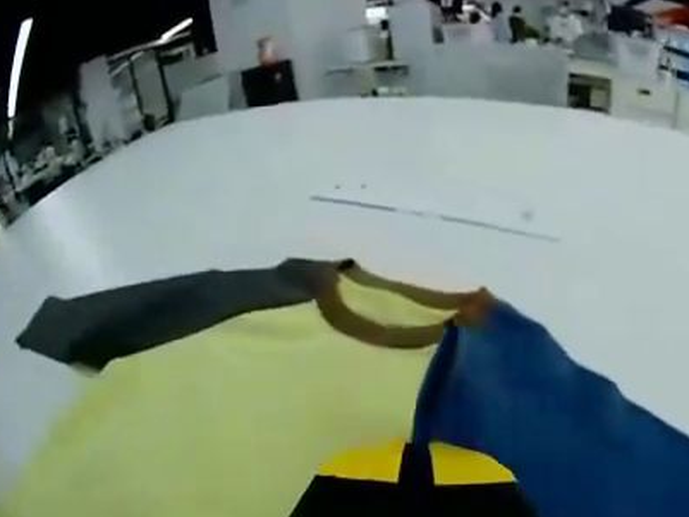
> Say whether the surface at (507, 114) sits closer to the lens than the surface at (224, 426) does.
no
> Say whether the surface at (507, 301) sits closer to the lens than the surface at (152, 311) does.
yes
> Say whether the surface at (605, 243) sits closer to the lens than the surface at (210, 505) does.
no
